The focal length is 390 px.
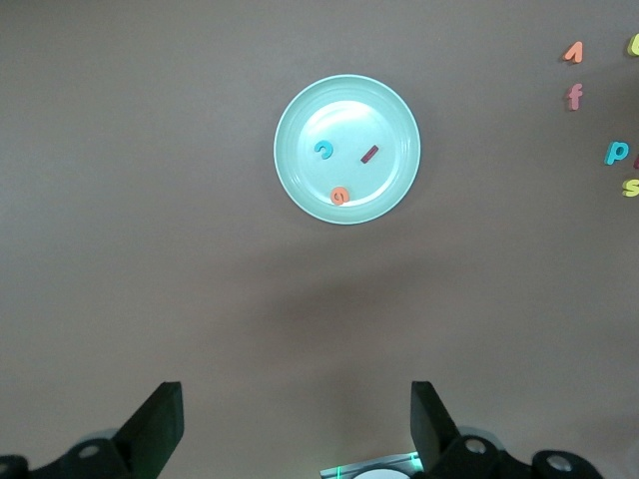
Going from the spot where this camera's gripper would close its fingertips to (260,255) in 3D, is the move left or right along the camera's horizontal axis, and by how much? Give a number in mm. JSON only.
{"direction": "left", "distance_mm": 83}

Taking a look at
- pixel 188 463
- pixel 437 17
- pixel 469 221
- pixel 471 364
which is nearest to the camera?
pixel 437 17

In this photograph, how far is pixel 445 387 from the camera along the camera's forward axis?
62.7 centimetres

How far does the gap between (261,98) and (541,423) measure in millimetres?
682

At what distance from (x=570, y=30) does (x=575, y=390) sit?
1.778 feet

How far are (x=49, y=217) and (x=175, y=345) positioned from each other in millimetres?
269

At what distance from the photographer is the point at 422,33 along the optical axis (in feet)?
1.67

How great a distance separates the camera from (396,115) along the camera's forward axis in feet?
1.70

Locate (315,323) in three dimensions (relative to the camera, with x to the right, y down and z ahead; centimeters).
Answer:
(-1.2, 12.5, 60.4)

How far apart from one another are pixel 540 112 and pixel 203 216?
1.633ft

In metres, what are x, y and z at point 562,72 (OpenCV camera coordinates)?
(0.324, -0.231, 0.517)

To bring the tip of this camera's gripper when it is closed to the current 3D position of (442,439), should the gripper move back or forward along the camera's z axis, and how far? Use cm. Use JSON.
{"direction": "back", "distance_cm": 5.0}

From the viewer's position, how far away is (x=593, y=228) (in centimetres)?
56.6

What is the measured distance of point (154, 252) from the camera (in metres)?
0.58

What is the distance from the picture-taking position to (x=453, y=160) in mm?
545

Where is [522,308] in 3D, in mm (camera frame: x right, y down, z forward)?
(310, 101, 595)

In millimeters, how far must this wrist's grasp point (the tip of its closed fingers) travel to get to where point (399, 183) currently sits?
419

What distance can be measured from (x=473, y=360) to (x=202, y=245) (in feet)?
1.51

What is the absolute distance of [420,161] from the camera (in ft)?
1.79

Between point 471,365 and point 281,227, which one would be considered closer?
point 281,227

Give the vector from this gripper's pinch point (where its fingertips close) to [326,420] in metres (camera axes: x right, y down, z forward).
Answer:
(0.018, 0.234, 0.480)

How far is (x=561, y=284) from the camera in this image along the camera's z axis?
0.59m

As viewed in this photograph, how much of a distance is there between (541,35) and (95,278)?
2.376 feet

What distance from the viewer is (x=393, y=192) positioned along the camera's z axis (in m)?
0.54

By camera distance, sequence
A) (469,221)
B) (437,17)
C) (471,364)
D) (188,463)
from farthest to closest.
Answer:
1. (188,463)
2. (471,364)
3. (469,221)
4. (437,17)

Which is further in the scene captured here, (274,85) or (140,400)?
(140,400)

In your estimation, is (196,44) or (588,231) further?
(588,231)
